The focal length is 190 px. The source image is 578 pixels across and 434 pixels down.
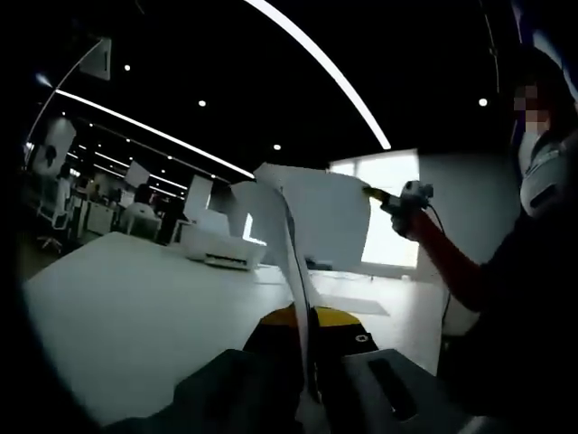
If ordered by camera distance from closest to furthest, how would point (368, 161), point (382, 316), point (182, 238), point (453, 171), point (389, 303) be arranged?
1. point (382, 316)
2. point (389, 303)
3. point (182, 238)
4. point (453, 171)
5. point (368, 161)

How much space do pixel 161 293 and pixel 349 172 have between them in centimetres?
329.8

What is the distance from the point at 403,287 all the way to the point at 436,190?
5.940 ft

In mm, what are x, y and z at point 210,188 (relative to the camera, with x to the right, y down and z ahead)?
(-3047, -930, 5596)

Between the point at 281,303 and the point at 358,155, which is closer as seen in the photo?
the point at 281,303

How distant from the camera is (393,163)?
2704mm

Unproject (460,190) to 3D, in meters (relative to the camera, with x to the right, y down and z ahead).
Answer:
(2.054, -0.357, 1.886)

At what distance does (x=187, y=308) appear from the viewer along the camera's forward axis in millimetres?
230

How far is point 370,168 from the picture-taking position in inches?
116.68

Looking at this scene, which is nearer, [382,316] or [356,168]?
[382,316]

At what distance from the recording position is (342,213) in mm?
419

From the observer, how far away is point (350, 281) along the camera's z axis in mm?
1136

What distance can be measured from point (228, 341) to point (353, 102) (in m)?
2.24

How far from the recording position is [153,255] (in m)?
0.50

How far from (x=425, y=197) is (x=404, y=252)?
214.6cm

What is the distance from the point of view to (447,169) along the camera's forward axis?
2.07m

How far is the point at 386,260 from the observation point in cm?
237.0

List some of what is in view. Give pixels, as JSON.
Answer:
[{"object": "papers", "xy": [312, 217]}]
